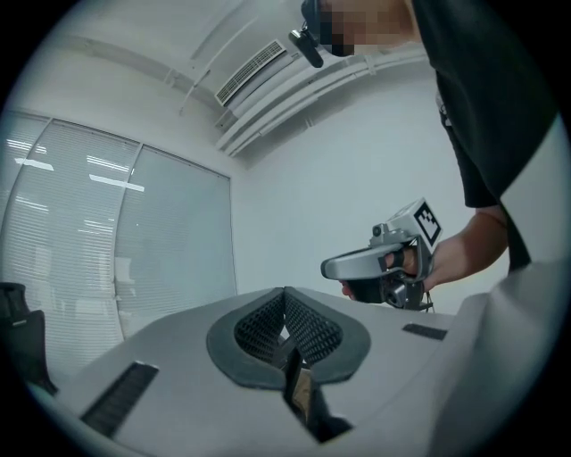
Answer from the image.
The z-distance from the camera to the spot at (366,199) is 907 mm.
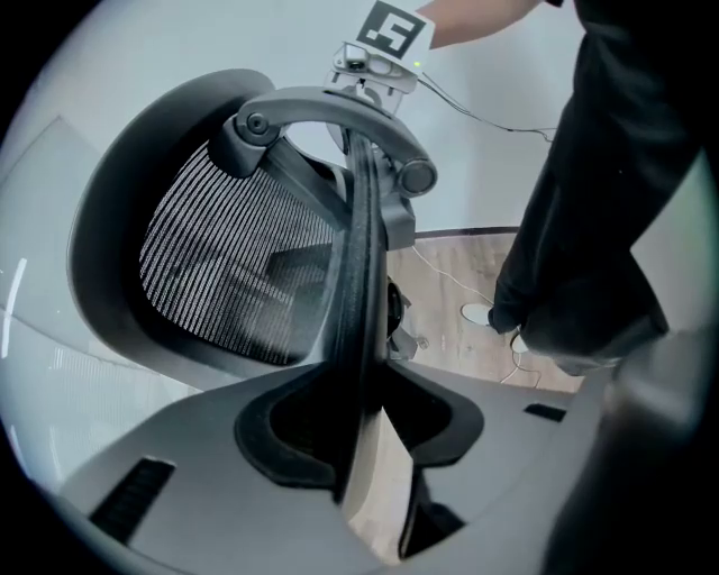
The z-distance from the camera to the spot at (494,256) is 954 mm.
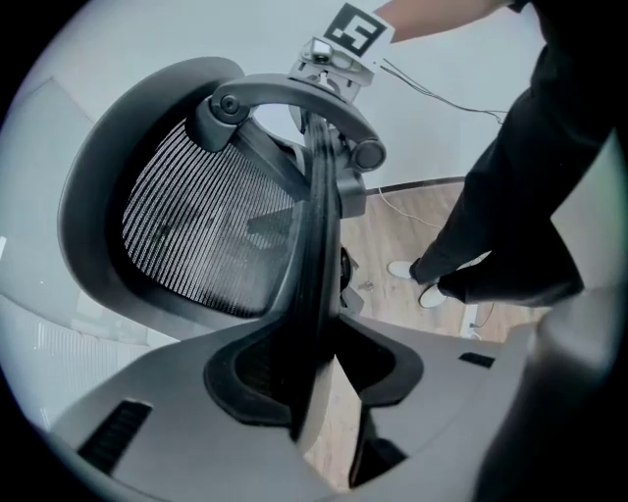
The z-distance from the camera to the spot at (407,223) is 1113 mm.
